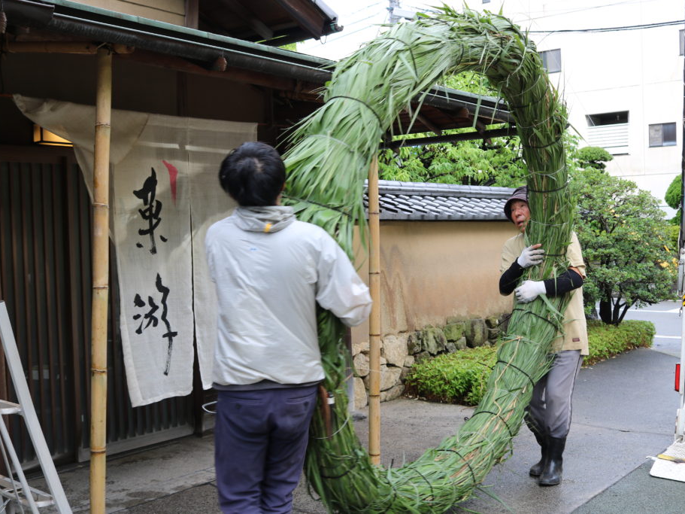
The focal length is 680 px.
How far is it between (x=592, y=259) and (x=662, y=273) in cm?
114

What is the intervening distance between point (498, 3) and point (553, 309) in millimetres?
28035

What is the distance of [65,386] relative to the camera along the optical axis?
5.66 m

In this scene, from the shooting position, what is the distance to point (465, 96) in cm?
669

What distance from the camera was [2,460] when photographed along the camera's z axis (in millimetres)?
4733

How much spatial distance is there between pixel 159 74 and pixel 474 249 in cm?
615

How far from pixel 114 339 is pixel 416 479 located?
3166mm

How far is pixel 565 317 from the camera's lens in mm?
5206

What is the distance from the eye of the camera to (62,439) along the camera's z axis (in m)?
5.67

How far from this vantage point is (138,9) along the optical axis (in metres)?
6.72

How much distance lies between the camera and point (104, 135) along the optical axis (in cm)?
404

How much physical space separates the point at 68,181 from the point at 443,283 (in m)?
5.81

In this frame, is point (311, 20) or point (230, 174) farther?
point (311, 20)

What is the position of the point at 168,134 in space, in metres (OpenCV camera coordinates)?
(-1.42, -1.00, 5.51)

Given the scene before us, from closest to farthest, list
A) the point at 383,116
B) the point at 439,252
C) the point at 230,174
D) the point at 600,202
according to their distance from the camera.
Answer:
the point at 230,174
the point at 383,116
the point at 439,252
the point at 600,202

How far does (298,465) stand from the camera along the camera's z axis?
318 centimetres

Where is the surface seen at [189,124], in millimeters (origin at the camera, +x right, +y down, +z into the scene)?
(-1280, -1104, 5639)

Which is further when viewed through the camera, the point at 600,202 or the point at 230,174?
the point at 600,202

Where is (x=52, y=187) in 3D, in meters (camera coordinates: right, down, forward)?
(-2.38, -0.57, 5.52)

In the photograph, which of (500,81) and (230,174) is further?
(500,81)

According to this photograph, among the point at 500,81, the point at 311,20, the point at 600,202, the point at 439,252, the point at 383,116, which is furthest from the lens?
the point at 600,202

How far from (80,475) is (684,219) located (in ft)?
18.6

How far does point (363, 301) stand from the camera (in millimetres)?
3087
